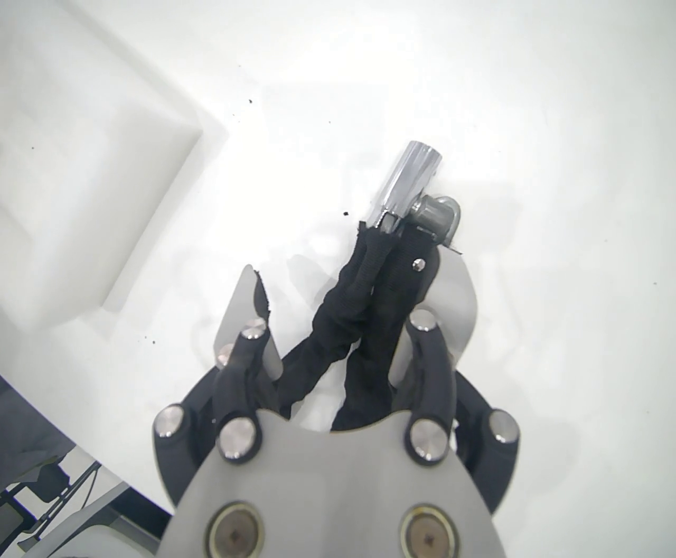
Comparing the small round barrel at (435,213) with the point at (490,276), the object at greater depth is the point at (490,276).
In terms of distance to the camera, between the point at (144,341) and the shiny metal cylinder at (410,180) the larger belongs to the point at (144,341).
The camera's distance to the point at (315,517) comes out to 0.045 m.
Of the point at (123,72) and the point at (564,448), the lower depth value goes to the point at (123,72).
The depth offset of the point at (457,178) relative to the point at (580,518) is -0.034 m.
